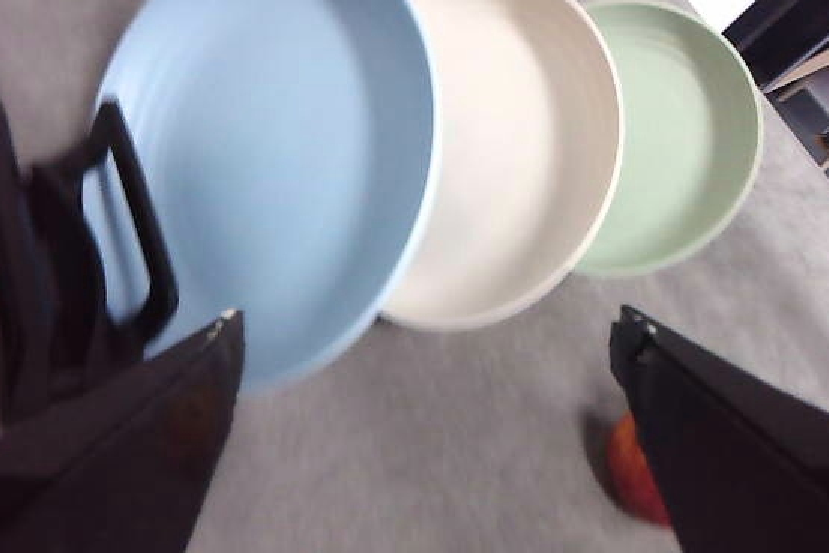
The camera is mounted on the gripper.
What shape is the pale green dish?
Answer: Round
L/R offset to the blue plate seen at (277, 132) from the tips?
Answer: Left: 2.8 inches.
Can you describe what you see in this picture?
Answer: Blue, cream and pale green plates sit in a row on a grey surface, with a red, rounded object partly hidden behind one of my dark gripper fingers.
